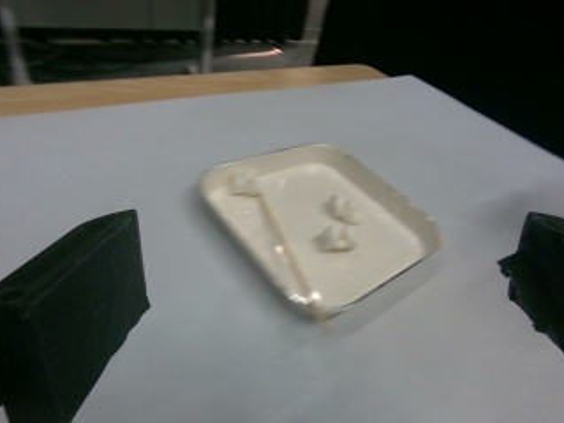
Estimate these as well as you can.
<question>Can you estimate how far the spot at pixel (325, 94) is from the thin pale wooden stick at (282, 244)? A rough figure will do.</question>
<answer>0.29 metres</answer>
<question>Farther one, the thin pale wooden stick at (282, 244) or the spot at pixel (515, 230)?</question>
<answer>the spot at pixel (515, 230)</answer>
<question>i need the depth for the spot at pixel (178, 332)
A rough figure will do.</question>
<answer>0.21 metres</answer>
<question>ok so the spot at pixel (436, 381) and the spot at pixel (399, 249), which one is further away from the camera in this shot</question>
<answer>the spot at pixel (399, 249)</answer>
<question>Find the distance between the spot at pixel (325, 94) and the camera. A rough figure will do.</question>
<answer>0.50 metres</answer>
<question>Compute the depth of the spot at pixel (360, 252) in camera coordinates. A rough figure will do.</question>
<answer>0.28 metres</answer>
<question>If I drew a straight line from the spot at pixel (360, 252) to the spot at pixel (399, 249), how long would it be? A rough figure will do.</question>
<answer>0.03 metres</answer>
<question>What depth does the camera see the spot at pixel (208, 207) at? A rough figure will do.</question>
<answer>0.28 metres</answer>
